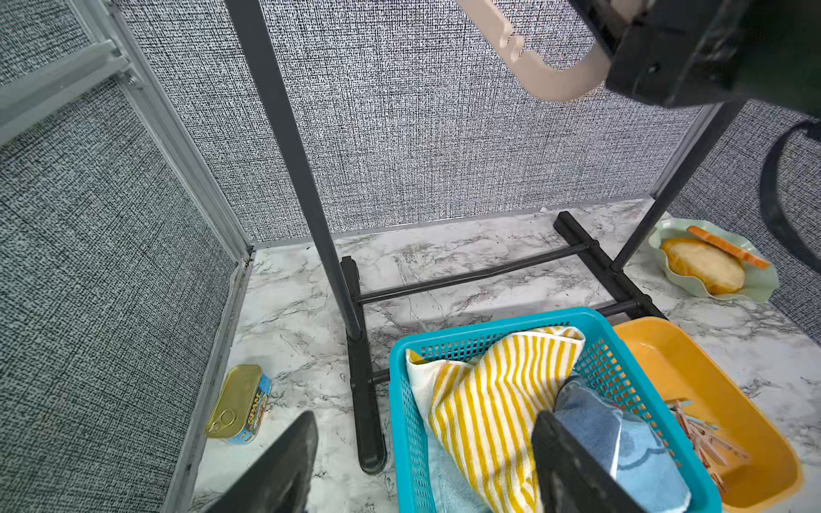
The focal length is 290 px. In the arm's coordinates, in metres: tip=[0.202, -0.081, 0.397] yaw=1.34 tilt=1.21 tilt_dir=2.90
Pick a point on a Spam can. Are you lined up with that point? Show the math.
Spam can: at (240, 405)
Where the gripper would land if lowered straight down: (412, 512)
Offset right in the picture ≈ -0.249 m
Offset up in the picture ≈ 0.110 m
Picture right, in the arm's axes = (cos(yaw), sin(yaw)) = (cos(1.34), sin(1.34)) = (0.229, 0.973)
Picture up, in the arm's axes = (-sin(yaw), cos(yaw)) = (-0.973, 0.229)
Move = offset right × picture right + offset up × picture up = -0.249 × (0.229, 0.973) + 0.110 × (-0.973, 0.229) = (-0.164, -0.217) m
Target = tip + move = (0.202, -0.081) + (-0.164, -0.217) = (0.038, -0.298) m
Distance to move = √((-0.164)² + (-0.217)²) = 0.272 m
Lined up (within 0.02 m)? 0.272 ≥ 0.02, so no
